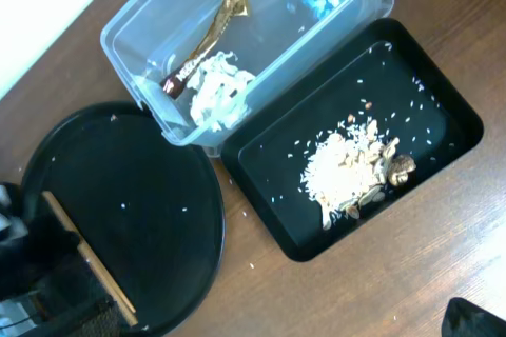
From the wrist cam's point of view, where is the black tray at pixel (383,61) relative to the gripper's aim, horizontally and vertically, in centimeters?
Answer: 13.0 right / 3.9 up
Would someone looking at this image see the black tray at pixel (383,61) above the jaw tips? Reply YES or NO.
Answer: YES
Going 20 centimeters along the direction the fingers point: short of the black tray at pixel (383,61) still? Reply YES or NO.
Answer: YES
